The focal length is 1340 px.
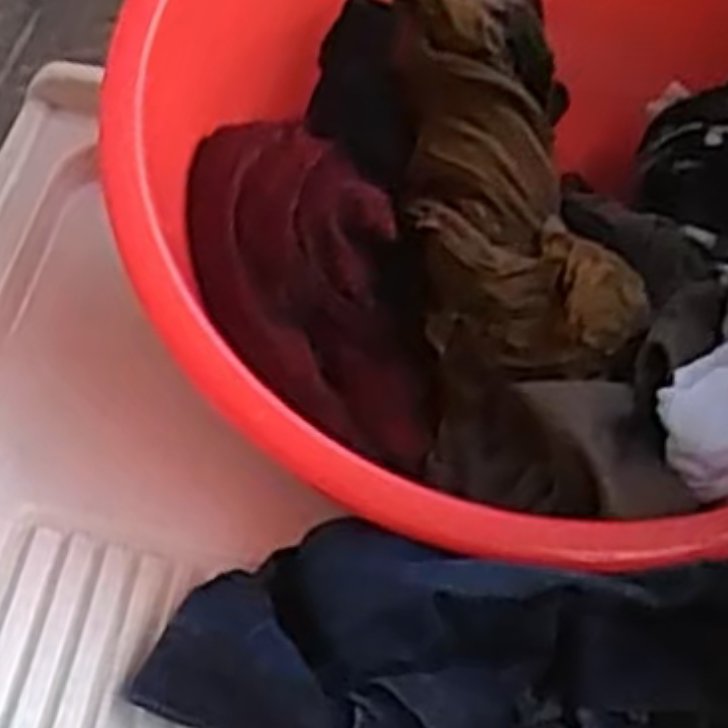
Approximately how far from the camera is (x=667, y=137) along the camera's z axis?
2.397ft

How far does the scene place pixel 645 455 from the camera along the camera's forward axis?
2.094ft

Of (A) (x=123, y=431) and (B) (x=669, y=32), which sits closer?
(A) (x=123, y=431)

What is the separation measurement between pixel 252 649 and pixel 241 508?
12.2 centimetres

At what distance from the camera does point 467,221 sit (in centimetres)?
65.7

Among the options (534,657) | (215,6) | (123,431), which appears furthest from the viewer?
(215,6)

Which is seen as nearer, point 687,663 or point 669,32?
point 687,663

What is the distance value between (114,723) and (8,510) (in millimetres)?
125

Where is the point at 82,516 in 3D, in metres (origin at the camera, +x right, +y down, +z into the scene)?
(-0.137, 0.074, 0.643)

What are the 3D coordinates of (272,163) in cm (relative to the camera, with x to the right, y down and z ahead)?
(-4.5, -9.7, 67.5)

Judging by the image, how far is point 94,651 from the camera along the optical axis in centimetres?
58.4

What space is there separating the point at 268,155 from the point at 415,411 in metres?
0.15

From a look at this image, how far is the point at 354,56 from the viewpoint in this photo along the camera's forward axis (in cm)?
72.1

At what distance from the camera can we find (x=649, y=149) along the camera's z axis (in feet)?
2.40

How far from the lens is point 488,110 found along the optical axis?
0.67 m

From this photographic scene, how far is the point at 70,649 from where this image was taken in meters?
0.58

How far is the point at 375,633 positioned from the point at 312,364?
0.16 metres

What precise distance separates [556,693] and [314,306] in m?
0.23

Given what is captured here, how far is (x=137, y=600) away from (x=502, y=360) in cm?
20.3

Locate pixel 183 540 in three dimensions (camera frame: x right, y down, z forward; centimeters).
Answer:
(-8.7, 8.5, 63.8)

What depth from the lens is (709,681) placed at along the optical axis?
55.5 centimetres

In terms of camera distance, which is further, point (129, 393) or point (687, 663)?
point (129, 393)

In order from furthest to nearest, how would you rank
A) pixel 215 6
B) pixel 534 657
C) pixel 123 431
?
pixel 215 6 → pixel 123 431 → pixel 534 657
